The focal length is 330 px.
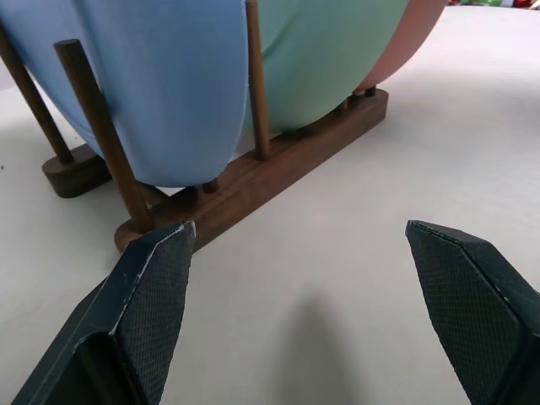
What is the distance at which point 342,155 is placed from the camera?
0.21 metres

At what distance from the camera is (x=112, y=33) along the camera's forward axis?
90 mm

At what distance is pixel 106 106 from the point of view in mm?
113

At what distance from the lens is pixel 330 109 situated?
19.0cm

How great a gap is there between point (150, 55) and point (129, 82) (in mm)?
13

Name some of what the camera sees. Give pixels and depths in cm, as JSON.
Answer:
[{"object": "wooden dish rack", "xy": [253, 182], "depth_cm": 17.4}]

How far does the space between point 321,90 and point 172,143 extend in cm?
9.0

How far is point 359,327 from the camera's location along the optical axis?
0.12m

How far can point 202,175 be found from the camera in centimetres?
13.7

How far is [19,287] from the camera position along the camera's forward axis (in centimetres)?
14.7

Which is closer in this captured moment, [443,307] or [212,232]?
[443,307]

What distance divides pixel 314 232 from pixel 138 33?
0.365 feet

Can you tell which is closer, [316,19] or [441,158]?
[316,19]

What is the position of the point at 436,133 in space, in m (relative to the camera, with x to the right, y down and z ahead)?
(0.114, -0.049, 0.227)

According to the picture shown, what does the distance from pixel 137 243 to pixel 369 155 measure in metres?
0.17

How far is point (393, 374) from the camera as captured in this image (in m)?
0.11

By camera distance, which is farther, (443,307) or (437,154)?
(437,154)

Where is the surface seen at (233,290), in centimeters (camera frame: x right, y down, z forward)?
(-1.5, 3.5, 13.9)
